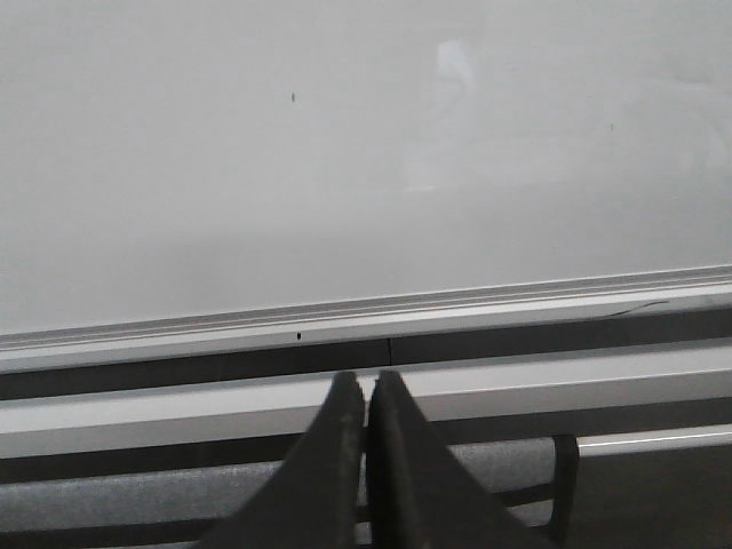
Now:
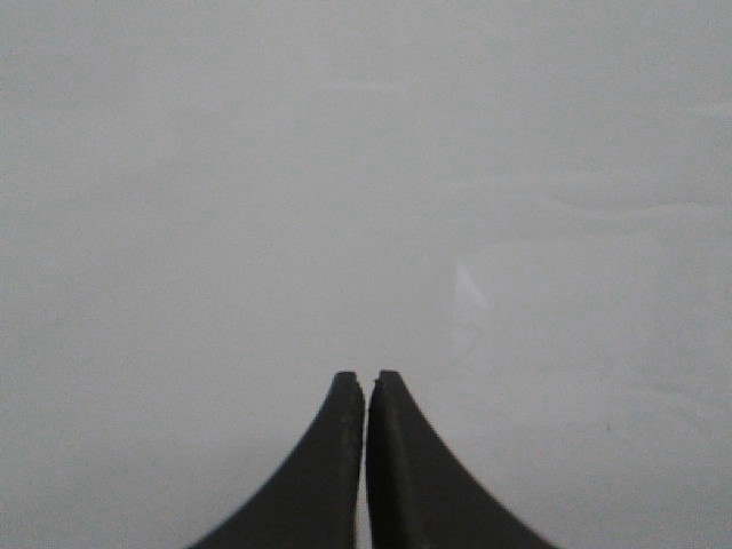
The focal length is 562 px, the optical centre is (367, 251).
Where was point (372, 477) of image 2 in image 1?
on the gripper
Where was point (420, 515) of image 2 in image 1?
on the gripper
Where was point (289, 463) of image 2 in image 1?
on the gripper
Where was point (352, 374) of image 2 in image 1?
on the gripper
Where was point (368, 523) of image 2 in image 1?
on the gripper
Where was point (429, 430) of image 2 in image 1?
on the gripper
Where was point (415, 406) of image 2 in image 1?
on the gripper
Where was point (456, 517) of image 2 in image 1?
on the gripper
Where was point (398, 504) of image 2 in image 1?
on the gripper
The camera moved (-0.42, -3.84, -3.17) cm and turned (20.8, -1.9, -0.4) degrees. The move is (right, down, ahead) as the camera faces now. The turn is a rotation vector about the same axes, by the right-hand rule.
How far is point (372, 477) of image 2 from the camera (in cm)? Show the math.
Same point in image 1: it moves with the camera, so can't triangulate
Estimated depth ≈ 9.8 cm
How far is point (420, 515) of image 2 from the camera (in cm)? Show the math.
Same point in image 1: it moves with the camera, so can't triangulate
Estimated depth ≈ 6.8 cm
